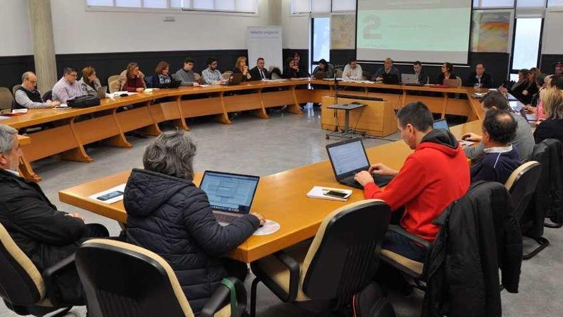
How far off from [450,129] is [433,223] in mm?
2654

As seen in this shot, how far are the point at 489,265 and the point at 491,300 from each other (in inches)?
6.2

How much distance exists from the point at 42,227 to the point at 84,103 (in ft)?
14.4

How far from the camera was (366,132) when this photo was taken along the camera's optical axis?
26.0ft

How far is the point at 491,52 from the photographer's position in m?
10.1

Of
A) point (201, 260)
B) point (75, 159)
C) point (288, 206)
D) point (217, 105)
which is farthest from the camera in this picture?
point (217, 105)

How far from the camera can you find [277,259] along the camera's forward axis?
2.25m

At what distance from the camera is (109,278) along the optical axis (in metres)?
1.66

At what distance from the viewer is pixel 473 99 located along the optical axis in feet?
25.5

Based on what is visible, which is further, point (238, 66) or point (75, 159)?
point (238, 66)

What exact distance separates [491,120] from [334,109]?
5077mm

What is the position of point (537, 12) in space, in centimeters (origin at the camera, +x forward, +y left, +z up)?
(964, -493, 281)

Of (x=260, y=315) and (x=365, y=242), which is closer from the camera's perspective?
(x=365, y=242)

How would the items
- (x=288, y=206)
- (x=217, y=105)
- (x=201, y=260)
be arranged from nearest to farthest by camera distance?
1. (x=201, y=260)
2. (x=288, y=206)
3. (x=217, y=105)

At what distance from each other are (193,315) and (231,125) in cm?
718

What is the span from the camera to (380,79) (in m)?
9.58

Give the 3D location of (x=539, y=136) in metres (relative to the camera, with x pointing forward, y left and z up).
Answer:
(4.12, -2.12, 0.18)

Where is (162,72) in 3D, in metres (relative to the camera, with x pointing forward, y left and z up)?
(8.68, 2.06, 1.49)

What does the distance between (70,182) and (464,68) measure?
819 centimetres

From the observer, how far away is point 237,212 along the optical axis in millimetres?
2439

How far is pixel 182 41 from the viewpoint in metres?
11.2

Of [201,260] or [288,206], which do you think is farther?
[288,206]

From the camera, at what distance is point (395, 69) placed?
394 inches
